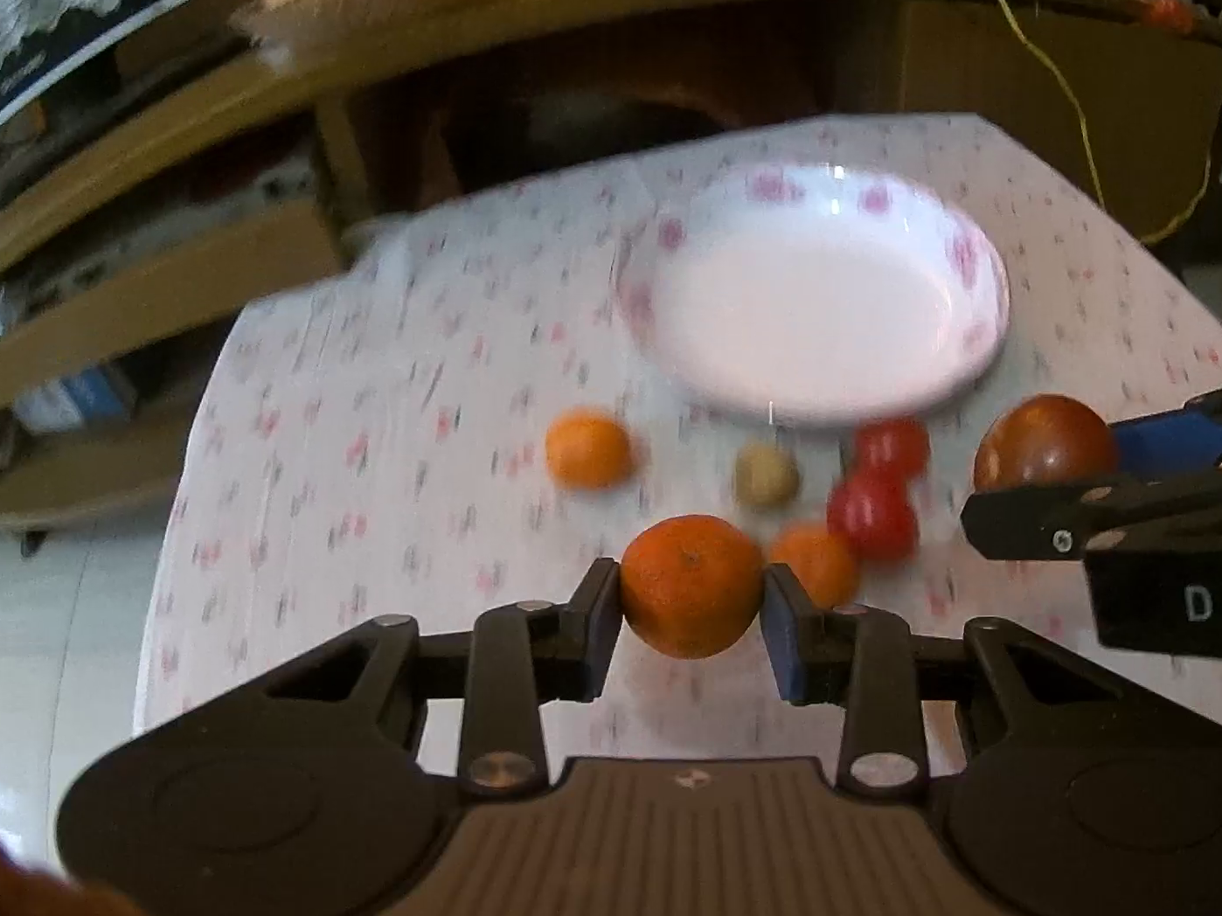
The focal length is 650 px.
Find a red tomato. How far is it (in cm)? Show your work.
Pixel: (868, 506)
Endpoints: (872, 470), (872, 559)
Span in pixels = 559 − 470 = 89 px
Real span ≈ 3.1 cm
Distance from the camera = focal length × real span / span in pixels = 650 × 3.1 / 89 = 22.6 cm
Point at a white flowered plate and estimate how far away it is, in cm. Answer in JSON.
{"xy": [805, 293], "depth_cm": 31.1}
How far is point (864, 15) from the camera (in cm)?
44.5
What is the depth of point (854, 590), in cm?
20.9
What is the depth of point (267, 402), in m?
0.297
